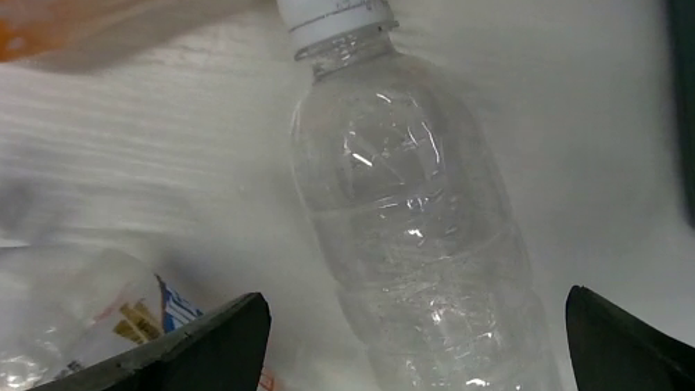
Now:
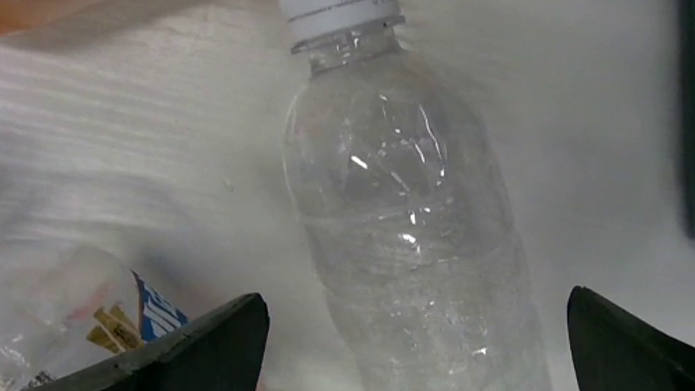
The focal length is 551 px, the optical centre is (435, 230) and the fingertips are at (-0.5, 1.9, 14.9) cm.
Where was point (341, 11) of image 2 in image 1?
[338, 18]
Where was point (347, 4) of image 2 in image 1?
[343, 11]
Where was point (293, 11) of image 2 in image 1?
[294, 21]
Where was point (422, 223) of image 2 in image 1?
[421, 212]
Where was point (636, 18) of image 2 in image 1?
[622, 21]
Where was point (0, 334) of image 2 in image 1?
[34, 327]
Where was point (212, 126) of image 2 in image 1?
[226, 135]
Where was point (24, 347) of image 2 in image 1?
[56, 338]
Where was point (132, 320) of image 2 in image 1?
[155, 316]
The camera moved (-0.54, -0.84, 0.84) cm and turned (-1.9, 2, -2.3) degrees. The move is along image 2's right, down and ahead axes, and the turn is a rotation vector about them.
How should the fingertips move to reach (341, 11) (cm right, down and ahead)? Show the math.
Same point in image 1: (338, 18)
Lens distortion: small
With the camera's turn undone = (338, 18) rotated by (1.9, -2, 2.3) degrees = (326, -9)
Disparity in y = -9 - 11 = -20 px
Pixels from centre = -9 - 230 = -239 px
Depth = (focal length × move down - pixels from centre × move ahead) / disparity = (551 × (-0.84) - (-239) × 0.84) / (-20) = (-462.84 - (-200.76)) / (-20) = -262.08 / (-20) = 13.1 cm
Right of the camera = (x - centre x) × depth / focal length = (341 - 435) × 13.1 / 551 = -2.2 cm
Down from the camera = (y - centre y) × depth / focal length = (11 - 230) × 13.1 / 551 = -5.2 cm
From the fingertips = (right, down, depth) - fingertips = (-2.2, -5.2, 13.1) - (-0.5, 1.9, 14.9) = (-1.7, -7.1, -1.8) cm
Would closing now pinch that exact spot? no
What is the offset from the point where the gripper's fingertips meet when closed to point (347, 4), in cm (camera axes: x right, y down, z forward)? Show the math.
Same point in image 1: (343, 11)
Lens distortion: small
With the camera's turn undone = (343, 11) rotated by (1.9, -2, 2.3) degrees = (331, -16)
Disparity in y = -16 - 4 = -20 px
Pixels from centre = -16 - 230 = -246 px
Depth = (focal length × move down - pixels from centre × move ahead) / disparity = (551 × (-0.84) - (-246) × 0.84) / (-20) = (-462.84 - (-206.64)) / (-20) = -256.2 / (-20) = 12.8 cm
Right of the camera = (x - centre x) × depth / focal length = (347 - 435) × 12.8 / 551 = -2.0 cm
Down from the camera = (y - centre y) × depth / focal length = (4 - 230) × 12.8 / 551 = -5.3 cm
From the fingertips = (right, down, depth) - fingertips = (-2.0, -5.3, 12.8) - (-0.5, 1.9, 14.9) = (-1.5, -7.2, -2.1) cm
Would closing now pinch that exact spot? no
